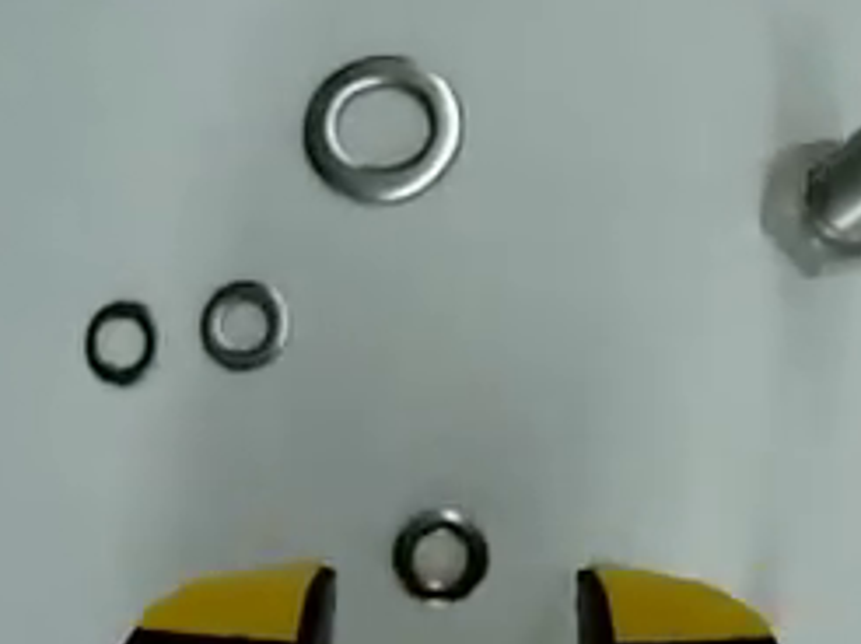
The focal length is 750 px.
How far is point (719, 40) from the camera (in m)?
0.169
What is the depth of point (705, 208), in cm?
15.6
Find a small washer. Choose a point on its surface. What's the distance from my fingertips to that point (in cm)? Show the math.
Where the fingertips would meet: pixel (442, 587), depth ≈ 12.5 cm
Small washer: pixel (236, 295), depth ≈ 15.3 cm
Ahead = object depth - fingertip depth = 15.3 - 12.5 = 2.8 cm
Right of the fingertips ≈ -4.3 cm
Down from the fingertips ≈ -5.2 cm
Total distance = √(ahead² + right² + down²) = √(2.8² + (-4.3)² + (-5.2)²) = 7.3 cm
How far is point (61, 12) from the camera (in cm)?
17.7
